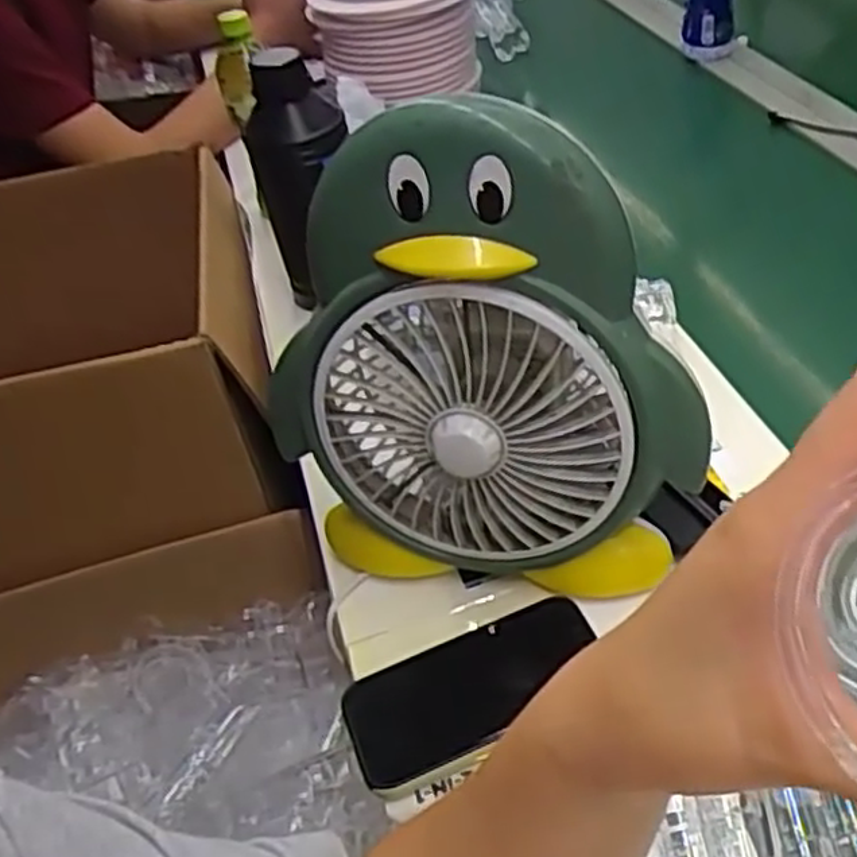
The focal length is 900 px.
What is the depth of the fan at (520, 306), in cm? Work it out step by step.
Edge pixels: (494, 95), (494, 576)
Actual size ≈ 27.4 cm
Size in pixels = 576 - 95 = 481 px
Distance = focal length * actual size / size in pixels = 900 * 27.4 / 481 = 51.3 cm
